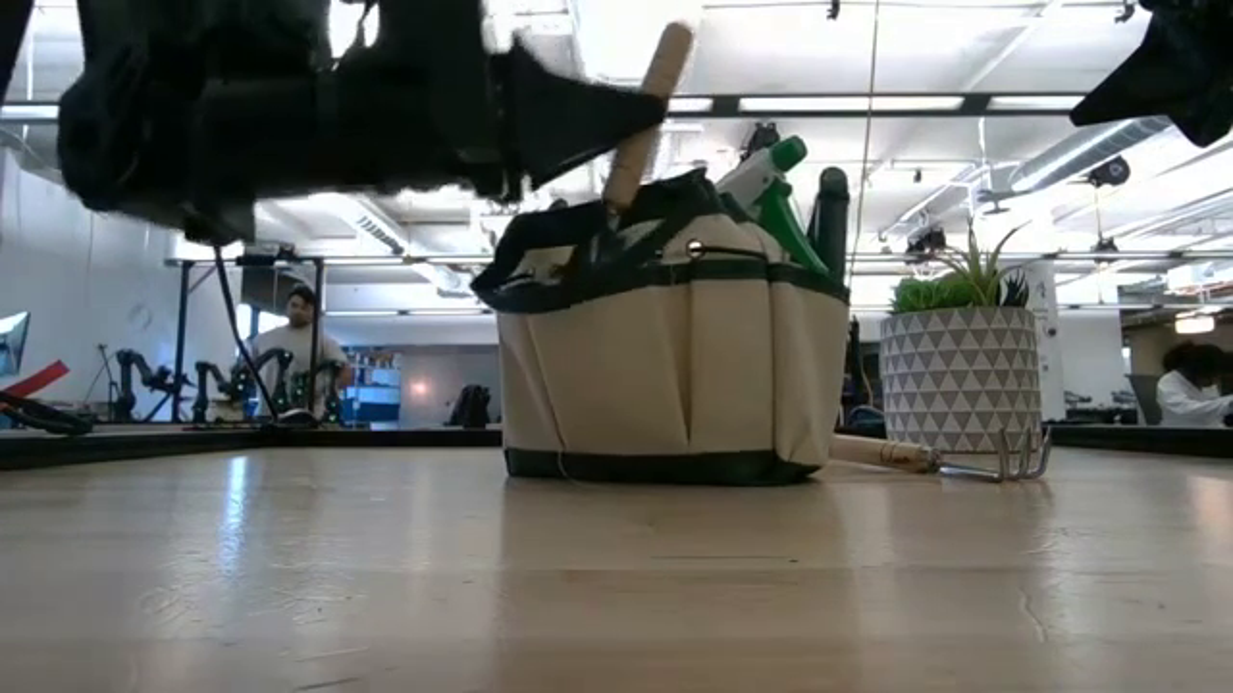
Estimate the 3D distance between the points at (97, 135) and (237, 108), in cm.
6.7
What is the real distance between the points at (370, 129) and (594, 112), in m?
0.10
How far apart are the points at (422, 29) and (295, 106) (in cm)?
9.3
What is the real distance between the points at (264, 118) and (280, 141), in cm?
1.1
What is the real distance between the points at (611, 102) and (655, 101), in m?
0.02
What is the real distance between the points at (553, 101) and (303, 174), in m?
0.12
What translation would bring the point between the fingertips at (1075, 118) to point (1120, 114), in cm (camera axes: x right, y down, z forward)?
2.2, 0.2, -1.5
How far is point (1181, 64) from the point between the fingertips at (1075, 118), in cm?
6.5
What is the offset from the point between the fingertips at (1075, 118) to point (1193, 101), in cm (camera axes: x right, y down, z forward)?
6.1, -0.1, -3.2
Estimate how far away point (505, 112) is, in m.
0.27
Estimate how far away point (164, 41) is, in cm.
28.1
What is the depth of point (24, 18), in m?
0.38
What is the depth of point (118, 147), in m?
0.28
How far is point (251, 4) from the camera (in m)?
0.28
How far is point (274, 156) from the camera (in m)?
0.28
